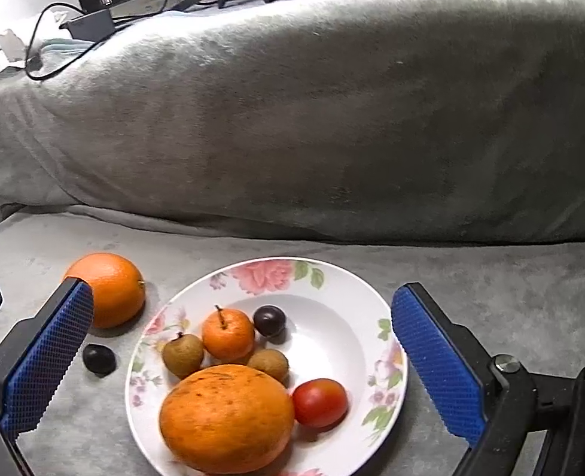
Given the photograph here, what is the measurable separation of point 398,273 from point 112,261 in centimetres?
23.2

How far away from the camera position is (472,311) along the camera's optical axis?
246mm

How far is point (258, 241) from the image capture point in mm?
345

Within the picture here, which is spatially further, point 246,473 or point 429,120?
point 429,120

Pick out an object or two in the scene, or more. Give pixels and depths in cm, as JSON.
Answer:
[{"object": "thick grey cushion", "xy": [328, 113], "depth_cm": 24.6}, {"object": "red tomato", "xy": [320, 402], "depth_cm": 19.6}, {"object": "dark plum", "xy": [98, 358], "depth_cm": 25.0}, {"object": "small tangerine", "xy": [227, 333], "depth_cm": 23.9}, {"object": "floral white plate", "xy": [357, 291], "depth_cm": 24.9}]

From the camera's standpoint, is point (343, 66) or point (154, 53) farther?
point (154, 53)

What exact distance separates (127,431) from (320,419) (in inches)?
5.41

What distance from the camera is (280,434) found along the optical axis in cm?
17.1

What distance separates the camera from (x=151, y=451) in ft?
0.606

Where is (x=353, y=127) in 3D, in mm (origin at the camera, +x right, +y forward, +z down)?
(45, 250, -76)

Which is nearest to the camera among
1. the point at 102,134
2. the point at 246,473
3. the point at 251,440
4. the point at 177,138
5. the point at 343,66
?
the point at 251,440

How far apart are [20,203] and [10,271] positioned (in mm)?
127

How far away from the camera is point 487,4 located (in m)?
0.172

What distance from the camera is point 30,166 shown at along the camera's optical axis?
413mm

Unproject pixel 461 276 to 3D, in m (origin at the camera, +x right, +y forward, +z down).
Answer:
(0.134, 0.270, 0.034)

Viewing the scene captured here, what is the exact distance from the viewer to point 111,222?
1.365 ft

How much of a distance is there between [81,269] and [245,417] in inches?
7.66

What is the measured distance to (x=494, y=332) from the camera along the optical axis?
229mm
